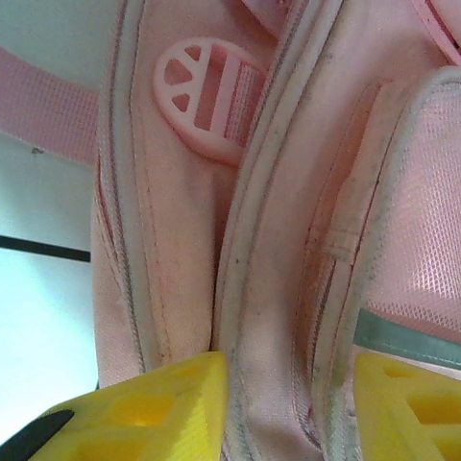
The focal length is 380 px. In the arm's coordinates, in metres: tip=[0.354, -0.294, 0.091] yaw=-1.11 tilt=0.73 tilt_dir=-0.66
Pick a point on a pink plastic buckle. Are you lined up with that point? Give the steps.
Pink plastic buckle: at (207, 96)
Where the gripper would land, going straight down: (267, 357)
Error right in the image ≈ -0.005 m
Error up in the image ≈ 0.068 m
Image right, in the arm's axes = (cos(yaw), sin(yaw)) = (cos(-1.11), sin(-1.11)) = (0.445, -0.896)
Image up, in the arm's axes = (-sin(yaw), cos(yaw)) = (0.896, 0.445)
Move = error right × image right + error up × image up = -0.005 × (0.445, -0.896) + 0.068 × (0.896, 0.445) = (0.059, 0.035) m
New position = tip + move = (0.354, -0.294) + (0.059, 0.035) = (0.413, -0.259) m
Length of the move = √(0.059² + 0.035²) = 0.069 m
Lined up (within 0.02 m)? 0.069 ≥ 0.02, so no
